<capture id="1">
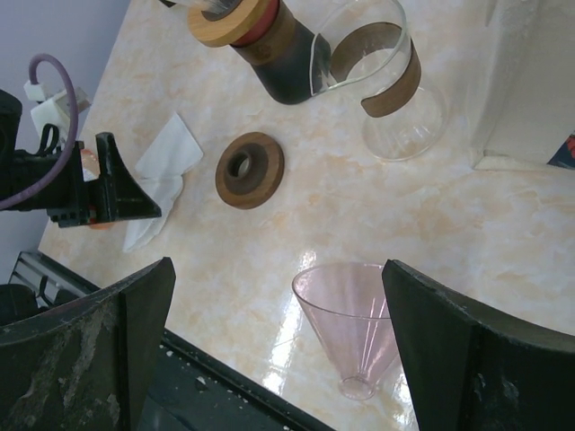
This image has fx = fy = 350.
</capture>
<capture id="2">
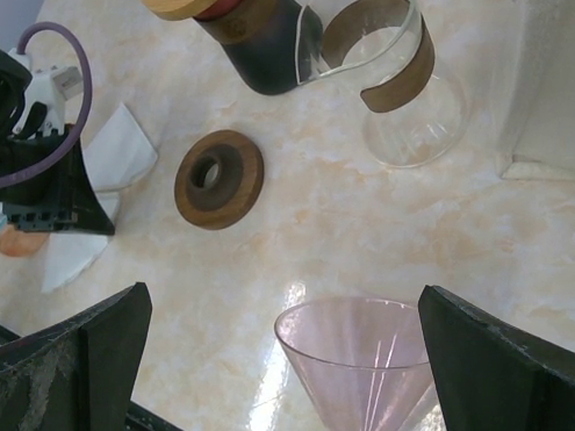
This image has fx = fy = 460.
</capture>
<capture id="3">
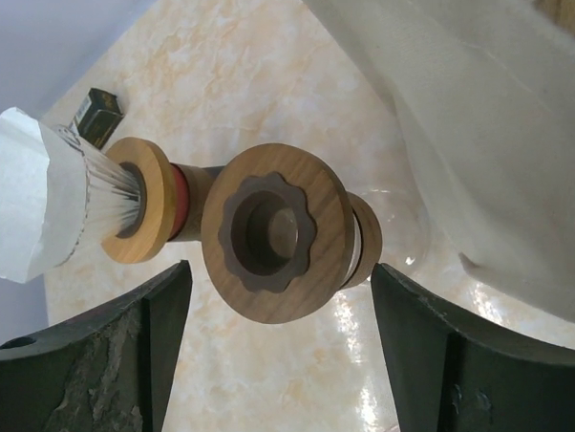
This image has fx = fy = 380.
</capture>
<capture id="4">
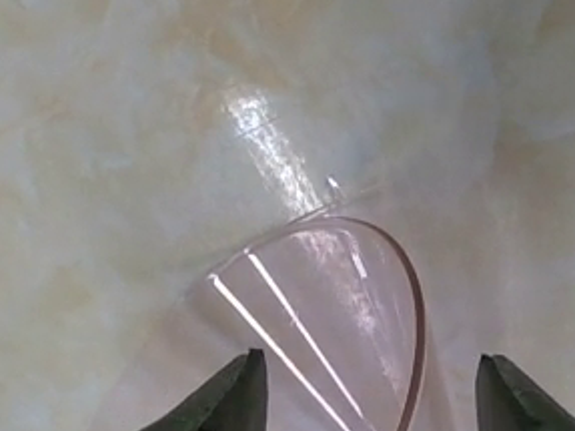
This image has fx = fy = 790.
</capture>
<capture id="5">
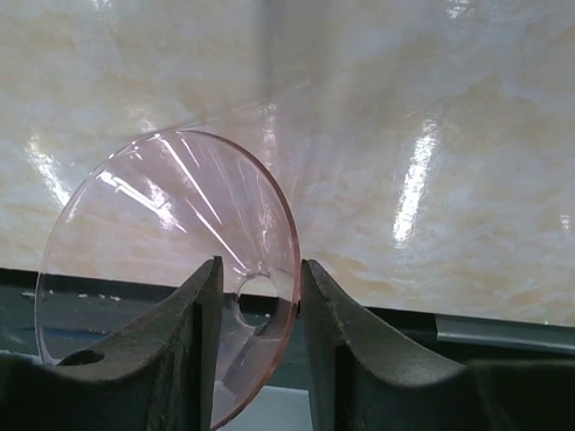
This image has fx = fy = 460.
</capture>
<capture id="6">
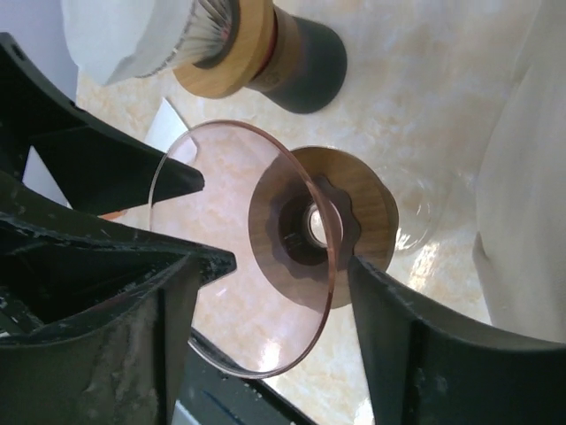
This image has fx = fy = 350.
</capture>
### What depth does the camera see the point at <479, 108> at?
27.9 centimeters

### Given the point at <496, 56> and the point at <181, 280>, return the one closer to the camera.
the point at <181, 280>

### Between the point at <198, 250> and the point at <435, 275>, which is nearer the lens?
the point at <198, 250>

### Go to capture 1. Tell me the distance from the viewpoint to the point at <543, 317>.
26.3 centimeters

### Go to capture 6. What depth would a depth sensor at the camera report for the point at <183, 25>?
18.7 centimeters

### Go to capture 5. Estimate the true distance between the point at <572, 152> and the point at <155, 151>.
16.0 centimeters

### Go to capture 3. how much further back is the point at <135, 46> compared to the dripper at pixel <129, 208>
28.2 centimeters

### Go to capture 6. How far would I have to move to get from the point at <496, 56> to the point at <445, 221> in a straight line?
13.7 centimeters

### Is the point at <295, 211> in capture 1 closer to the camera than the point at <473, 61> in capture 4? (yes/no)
no

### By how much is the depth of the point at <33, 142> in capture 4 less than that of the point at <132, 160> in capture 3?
5.5 centimeters

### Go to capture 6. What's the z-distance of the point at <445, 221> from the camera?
30.0 centimeters

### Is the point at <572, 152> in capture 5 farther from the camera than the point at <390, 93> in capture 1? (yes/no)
no

